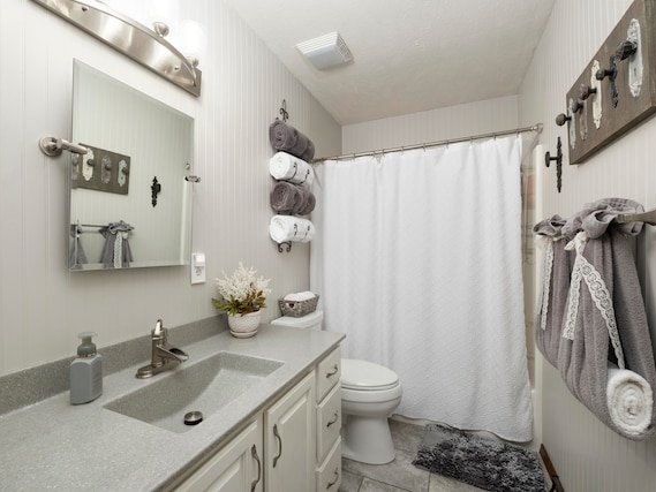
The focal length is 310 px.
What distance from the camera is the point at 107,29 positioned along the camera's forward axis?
0.98 m

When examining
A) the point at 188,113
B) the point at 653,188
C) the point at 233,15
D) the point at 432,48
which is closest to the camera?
the point at 653,188

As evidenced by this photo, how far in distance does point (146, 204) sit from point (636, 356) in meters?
1.53

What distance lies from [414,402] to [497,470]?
1.82 feet

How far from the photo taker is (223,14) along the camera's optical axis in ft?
4.97

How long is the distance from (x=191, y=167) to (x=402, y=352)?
174cm

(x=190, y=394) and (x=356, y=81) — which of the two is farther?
(x=356, y=81)

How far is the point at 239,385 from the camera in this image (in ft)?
3.66

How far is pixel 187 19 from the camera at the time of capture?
1.31 meters

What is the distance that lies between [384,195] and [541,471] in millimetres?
1783

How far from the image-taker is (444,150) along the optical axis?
6.81ft

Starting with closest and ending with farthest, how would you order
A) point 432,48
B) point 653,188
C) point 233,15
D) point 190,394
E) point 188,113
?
point 653,188 < point 190,394 < point 188,113 < point 233,15 < point 432,48

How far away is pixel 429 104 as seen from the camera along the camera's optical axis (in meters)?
2.65

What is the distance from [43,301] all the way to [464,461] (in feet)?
6.72

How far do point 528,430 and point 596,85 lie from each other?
1839mm

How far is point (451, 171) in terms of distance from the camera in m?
2.04

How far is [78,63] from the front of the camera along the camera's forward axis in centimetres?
89

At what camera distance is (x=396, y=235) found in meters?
2.19

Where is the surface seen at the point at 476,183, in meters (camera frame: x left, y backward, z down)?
(-0.94, -2.00, -0.39)

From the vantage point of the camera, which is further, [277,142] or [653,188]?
[277,142]

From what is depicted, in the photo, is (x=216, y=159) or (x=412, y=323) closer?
(x=216, y=159)

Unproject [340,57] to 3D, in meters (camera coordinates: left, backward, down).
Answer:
(-0.07, -1.93, -1.18)

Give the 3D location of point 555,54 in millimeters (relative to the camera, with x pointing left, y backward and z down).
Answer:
(-1132, -1602, -958)
